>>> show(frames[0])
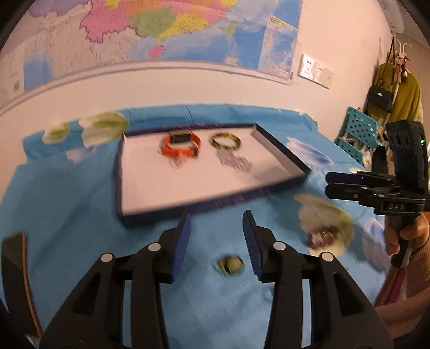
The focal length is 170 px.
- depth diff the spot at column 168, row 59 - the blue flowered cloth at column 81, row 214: 0.14 m
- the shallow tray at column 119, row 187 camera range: 0.17 m
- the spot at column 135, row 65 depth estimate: 0.27 m
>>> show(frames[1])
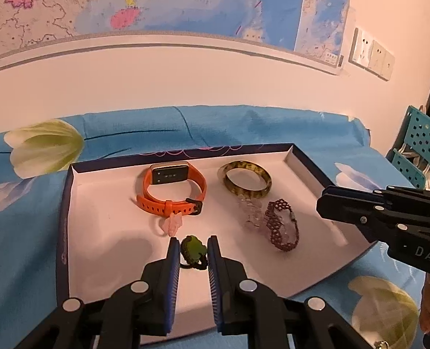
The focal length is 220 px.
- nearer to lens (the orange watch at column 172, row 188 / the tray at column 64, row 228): the tray
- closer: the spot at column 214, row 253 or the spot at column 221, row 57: the spot at column 214, row 253
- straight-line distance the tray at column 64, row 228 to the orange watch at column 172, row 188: 0.12 m
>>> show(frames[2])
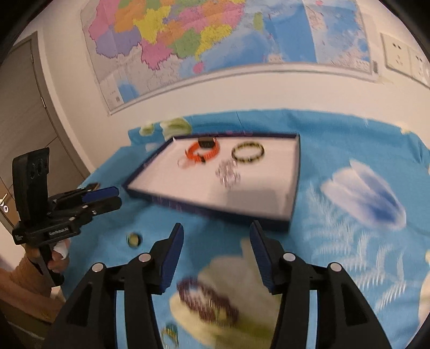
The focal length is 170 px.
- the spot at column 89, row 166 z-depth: 1.11 m
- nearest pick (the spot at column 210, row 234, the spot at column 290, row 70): the spot at column 210, row 234
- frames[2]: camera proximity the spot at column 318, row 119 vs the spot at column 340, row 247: the spot at column 340, row 247
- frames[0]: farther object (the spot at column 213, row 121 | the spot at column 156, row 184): the spot at column 213, row 121
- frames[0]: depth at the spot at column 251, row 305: 0.12 m
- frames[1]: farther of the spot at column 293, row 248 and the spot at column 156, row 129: the spot at column 156, row 129
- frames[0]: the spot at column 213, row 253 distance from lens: 0.16 m
